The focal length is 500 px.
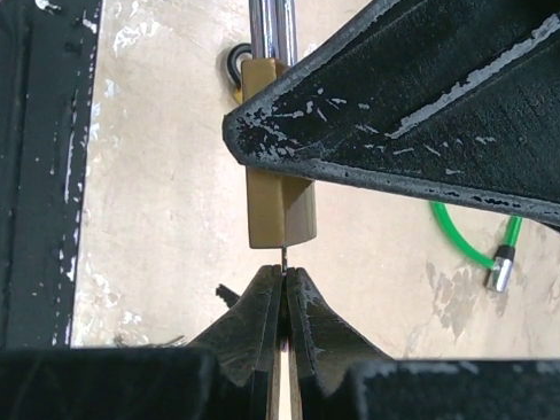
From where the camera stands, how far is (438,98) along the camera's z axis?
0.095 meters

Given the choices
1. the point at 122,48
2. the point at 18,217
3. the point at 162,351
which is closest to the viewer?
the point at 162,351

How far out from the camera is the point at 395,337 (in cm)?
54.0

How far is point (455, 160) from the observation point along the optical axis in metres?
0.099

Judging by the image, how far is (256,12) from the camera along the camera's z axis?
0.123m

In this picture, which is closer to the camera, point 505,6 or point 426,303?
point 505,6

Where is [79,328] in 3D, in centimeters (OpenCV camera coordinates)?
(-14.4, 8.5, 36.4)

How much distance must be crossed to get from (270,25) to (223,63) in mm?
282

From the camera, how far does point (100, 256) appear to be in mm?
364

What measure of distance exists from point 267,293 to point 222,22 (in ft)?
1.062

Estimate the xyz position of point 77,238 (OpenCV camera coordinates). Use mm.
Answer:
(-142, 20, 353)

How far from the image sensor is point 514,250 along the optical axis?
1.994 ft

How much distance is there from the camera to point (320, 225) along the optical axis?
0.465m

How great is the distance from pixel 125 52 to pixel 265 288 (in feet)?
0.952

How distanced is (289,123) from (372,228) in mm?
404

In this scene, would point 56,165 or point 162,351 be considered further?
point 56,165

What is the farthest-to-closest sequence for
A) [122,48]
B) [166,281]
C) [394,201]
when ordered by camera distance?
[394,201] → [166,281] → [122,48]

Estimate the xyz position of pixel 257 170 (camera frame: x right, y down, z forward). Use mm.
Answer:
(-5, -9, 118)

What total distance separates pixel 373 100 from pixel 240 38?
1.052ft

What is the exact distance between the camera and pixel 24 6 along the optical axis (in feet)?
1.025

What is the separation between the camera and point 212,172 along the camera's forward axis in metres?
0.402

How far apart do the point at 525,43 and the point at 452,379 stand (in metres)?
0.074

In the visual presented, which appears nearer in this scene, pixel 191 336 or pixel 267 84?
pixel 267 84
